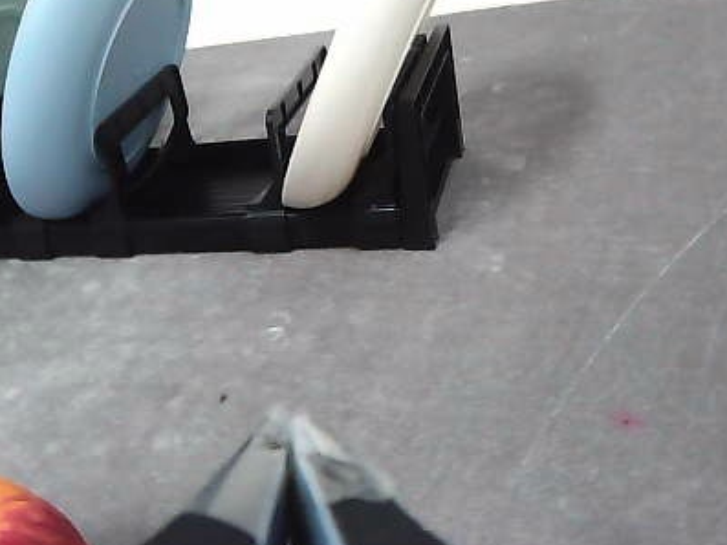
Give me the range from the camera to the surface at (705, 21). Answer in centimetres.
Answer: Approximately 61.9 cm.
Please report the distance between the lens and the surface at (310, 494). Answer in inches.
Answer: It's 4.0 in away.
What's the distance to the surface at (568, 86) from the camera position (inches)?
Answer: It's roughly 22.3 in from the lens.
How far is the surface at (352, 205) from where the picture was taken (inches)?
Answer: Depth: 16.9 in.
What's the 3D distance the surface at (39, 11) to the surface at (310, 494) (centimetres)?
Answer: The distance is about 33.3 cm.
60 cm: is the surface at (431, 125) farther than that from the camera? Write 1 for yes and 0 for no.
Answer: 0
